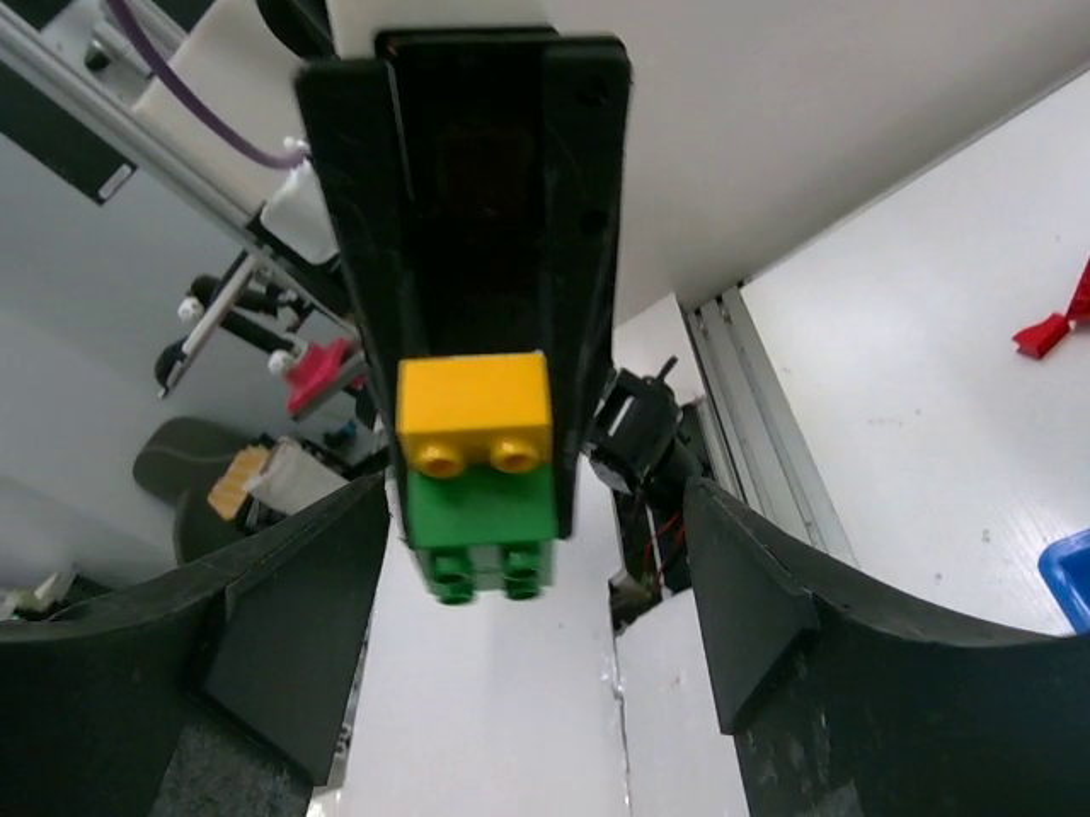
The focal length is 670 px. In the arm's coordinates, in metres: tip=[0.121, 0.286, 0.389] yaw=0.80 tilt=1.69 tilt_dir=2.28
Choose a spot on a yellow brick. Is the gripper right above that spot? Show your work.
Yellow brick: at (474, 409)
Spot straight below the gripper: (533, 489)
Offset right in the image ~ 0.001 m
Offset up in the image ~ 0.006 m
Image right, in the arm's axes = (cos(yaw), sin(yaw)) = (cos(0.80), sin(0.80)) = (0.697, 0.717)
Image up, in the arm's axes = (-sin(yaw), cos(yaw)) = (-0.717, 0.697)
Move = offset right * image right + offset up * image up = 0.001 * (0.697, 0.717) + 0.006 * (-0.717, 0.697) = (-0.004, 0.005) m
Target = tip + move = (0.121, 0.286) + (-0.004, 0.005) = (0.117, 0.291) m
Length of the move = sqrt((-0.004)**2 + 0.005**2) = 0.006 m
Lined up (within 0.02 m)? 0.006 < 0.02, so yes
